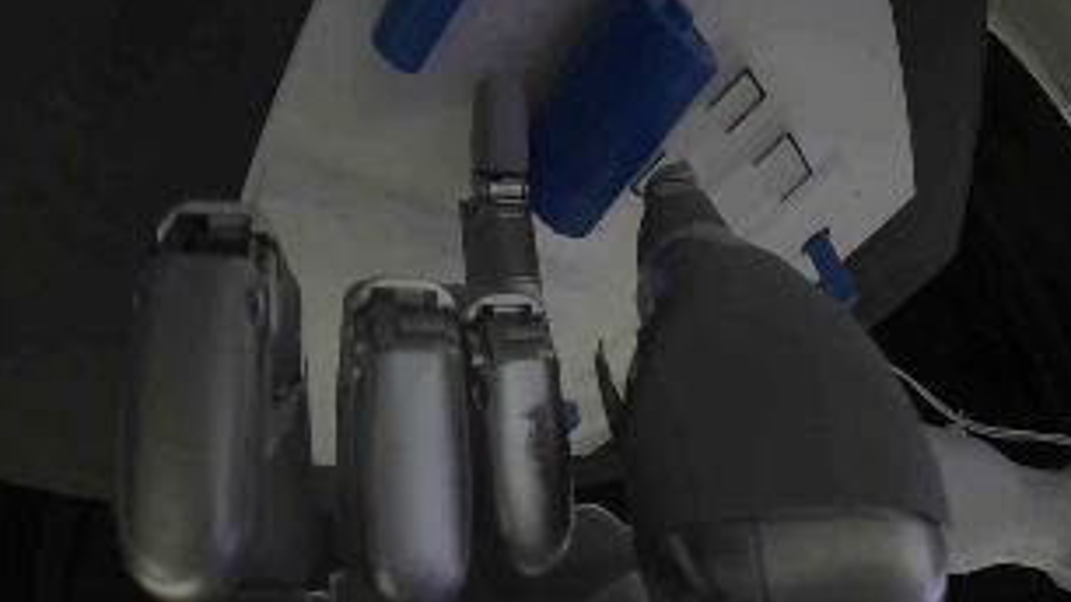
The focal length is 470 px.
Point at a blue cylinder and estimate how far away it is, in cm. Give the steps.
Location: (642, 57)
Edges: (562, 74), (657, 145)
Apparent size = √((657 − 562)² + (145 − 74)²) = 119 px
Physical size ≈ 2.9 cm
Depth = focal length × physical size ÷ apparent size = 470 × 2.9 ÷ 119 = 11.5 cm
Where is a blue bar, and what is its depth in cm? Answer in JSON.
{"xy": [827, 267], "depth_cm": 26.4}
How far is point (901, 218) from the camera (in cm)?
35.4
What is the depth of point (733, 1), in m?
0.143
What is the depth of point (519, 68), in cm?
13.5
